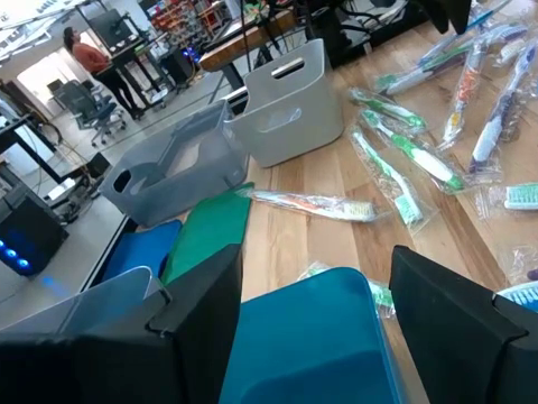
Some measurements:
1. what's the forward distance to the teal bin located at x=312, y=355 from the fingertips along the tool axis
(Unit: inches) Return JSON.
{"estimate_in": 3.5}
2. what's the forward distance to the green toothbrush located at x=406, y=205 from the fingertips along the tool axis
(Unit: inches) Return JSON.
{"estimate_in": 7.6}
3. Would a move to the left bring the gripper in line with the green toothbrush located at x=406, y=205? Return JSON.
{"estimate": false}
